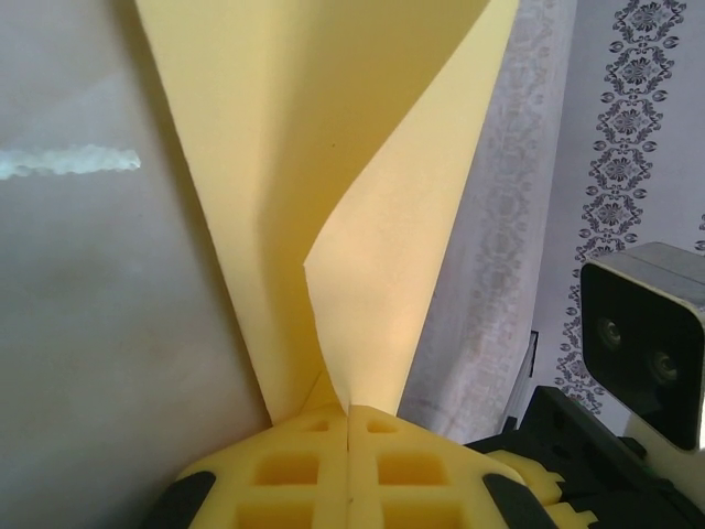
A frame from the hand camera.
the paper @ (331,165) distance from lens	7.8 cm
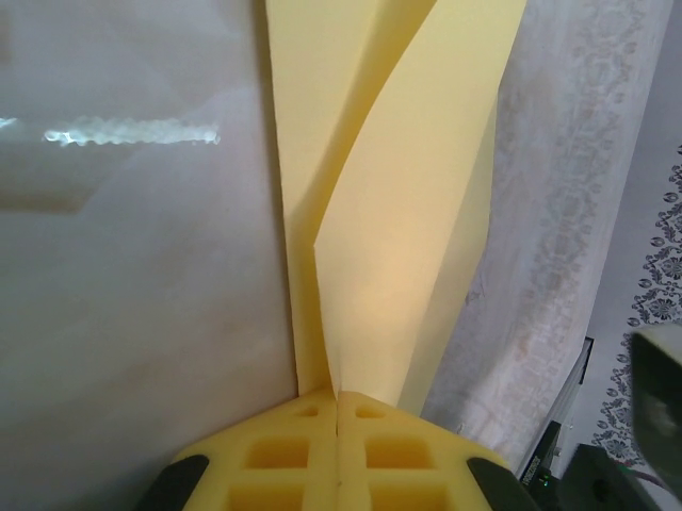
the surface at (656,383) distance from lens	10.0 cm
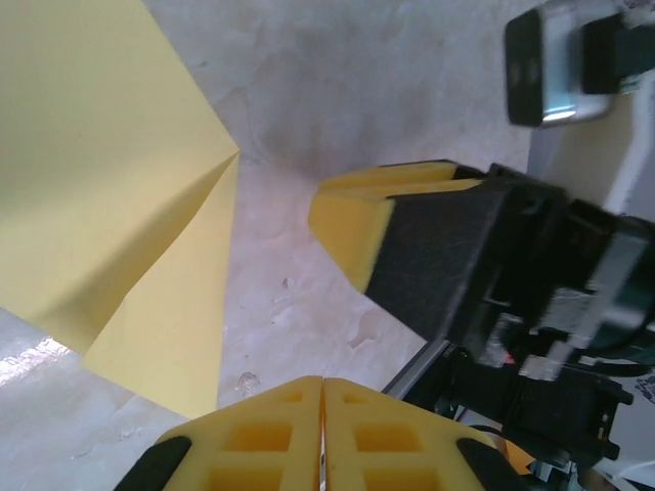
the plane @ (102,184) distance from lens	13.8 cm
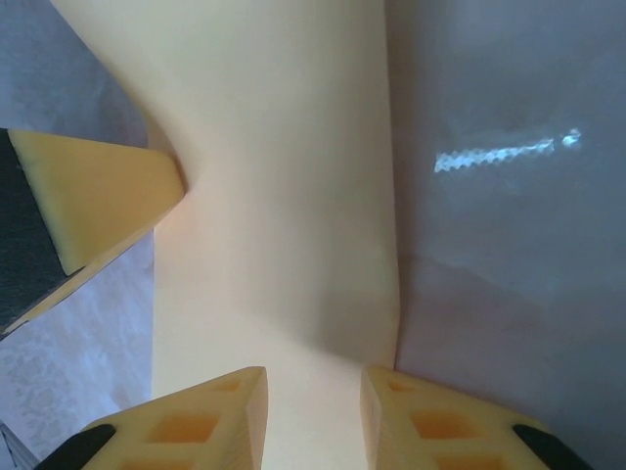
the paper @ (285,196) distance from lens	9.1 cm
